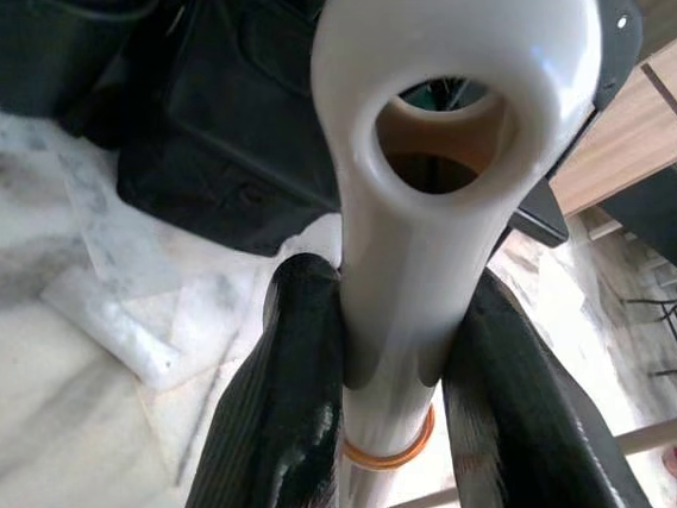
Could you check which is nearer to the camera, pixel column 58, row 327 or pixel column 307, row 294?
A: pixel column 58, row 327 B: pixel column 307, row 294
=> B
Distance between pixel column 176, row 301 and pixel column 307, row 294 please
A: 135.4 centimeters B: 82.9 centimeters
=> B
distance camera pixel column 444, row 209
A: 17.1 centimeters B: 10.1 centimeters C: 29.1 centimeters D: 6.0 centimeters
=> D
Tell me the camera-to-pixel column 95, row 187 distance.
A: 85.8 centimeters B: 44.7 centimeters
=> A
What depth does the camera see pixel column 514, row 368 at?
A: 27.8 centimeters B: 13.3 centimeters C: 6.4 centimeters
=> C
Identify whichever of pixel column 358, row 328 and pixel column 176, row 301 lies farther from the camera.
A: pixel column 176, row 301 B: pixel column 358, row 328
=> A
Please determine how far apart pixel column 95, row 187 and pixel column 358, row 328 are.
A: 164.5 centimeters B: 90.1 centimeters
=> B
